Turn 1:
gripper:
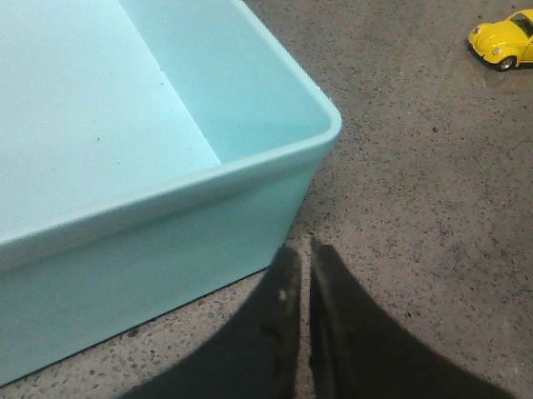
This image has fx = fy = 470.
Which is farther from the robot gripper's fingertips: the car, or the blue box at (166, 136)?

The car.

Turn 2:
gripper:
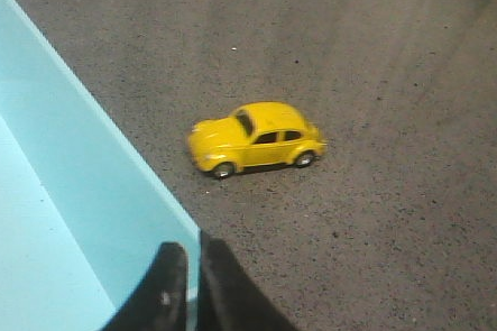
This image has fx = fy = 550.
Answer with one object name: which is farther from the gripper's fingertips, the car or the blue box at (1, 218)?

The car.

